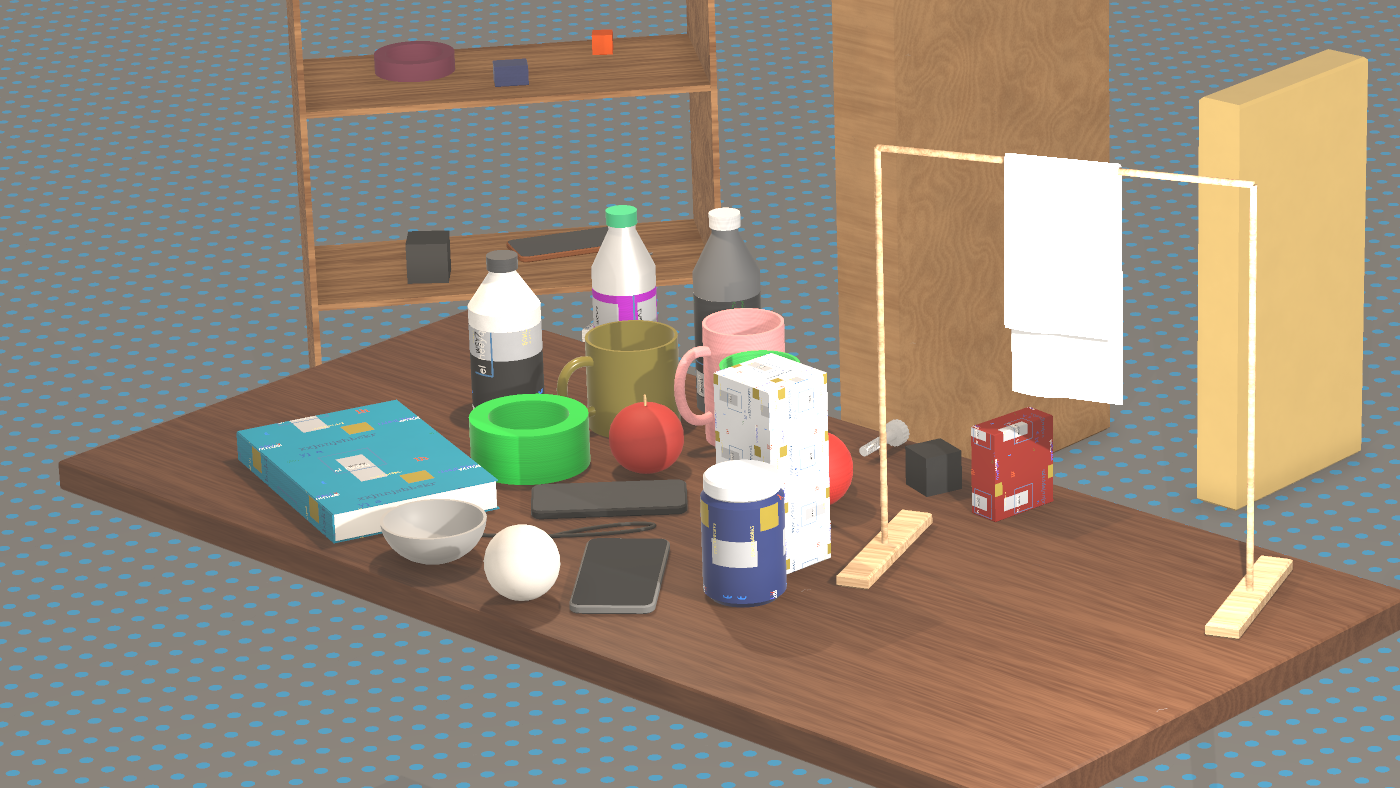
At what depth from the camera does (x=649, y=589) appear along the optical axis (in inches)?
168.74

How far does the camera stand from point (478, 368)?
4673mm

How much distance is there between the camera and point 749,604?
4257mm

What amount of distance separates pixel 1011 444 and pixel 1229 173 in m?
1.773

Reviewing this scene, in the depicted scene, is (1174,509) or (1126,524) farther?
(1174,509)

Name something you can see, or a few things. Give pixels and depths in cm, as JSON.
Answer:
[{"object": "phone", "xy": [620, 576], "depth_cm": 431.5}, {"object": "bottle", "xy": [504, 333], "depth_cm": 464.8}]

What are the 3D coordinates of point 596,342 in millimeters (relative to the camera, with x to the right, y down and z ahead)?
(-99, -49, 4683)

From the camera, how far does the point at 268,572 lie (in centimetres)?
617.9

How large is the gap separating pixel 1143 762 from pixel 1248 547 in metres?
0.291

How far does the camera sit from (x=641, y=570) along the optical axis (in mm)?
4326

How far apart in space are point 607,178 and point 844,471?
3.209 meters

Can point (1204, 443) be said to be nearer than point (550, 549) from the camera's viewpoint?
No

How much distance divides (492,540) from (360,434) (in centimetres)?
36.4

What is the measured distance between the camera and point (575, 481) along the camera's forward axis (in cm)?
455.1

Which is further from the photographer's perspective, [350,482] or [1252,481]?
[350,482]

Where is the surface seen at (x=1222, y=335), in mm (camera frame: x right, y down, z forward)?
(658, -74, 6198)

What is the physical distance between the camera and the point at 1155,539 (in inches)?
172.35

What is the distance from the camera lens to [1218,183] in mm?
4112
